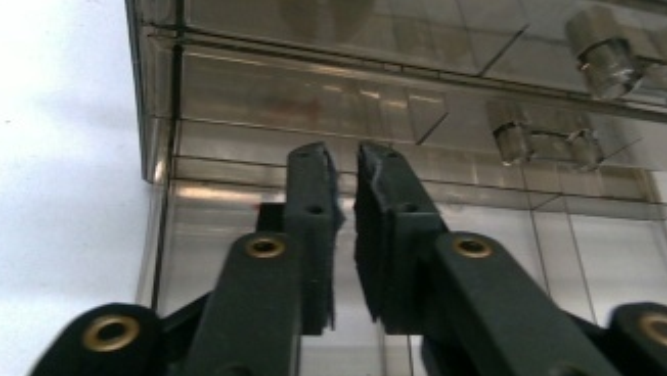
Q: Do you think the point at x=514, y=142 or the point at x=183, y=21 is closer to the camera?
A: The point at x=183, y=21.
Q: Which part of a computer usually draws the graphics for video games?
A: The graphics card (GPU)
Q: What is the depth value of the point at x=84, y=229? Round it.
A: 13 cm.
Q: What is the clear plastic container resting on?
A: A whitish surface
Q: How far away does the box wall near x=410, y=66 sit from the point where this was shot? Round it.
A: 11 cm.
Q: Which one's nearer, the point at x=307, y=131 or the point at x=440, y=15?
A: The point at x=440, y=15.
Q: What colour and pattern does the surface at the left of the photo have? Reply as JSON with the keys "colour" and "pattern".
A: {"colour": "white", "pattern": "plain"}
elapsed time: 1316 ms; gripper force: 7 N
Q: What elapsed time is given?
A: 1316 ms
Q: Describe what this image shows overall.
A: A black two-fingered gripper, with brass-coloured rings at its joints, reaches toward a clear plastic container with a smoky tint. The container has straight edges and rounded, see-through fittings toward the upper right. A plain whitish surface is visible to the left.
